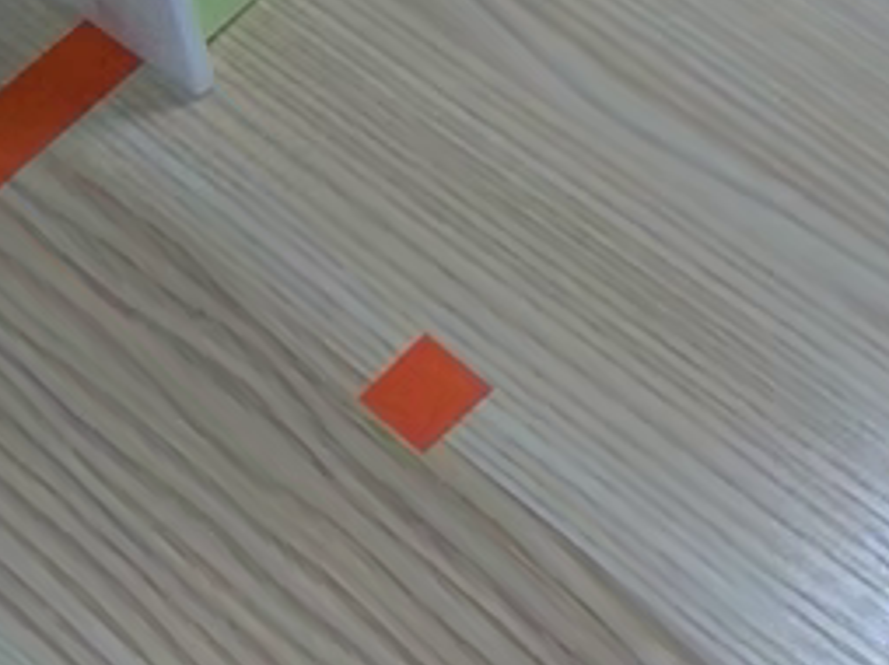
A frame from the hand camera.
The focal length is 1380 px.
The estimated width of the small red square @ column 428, row 390 is 2 cm.
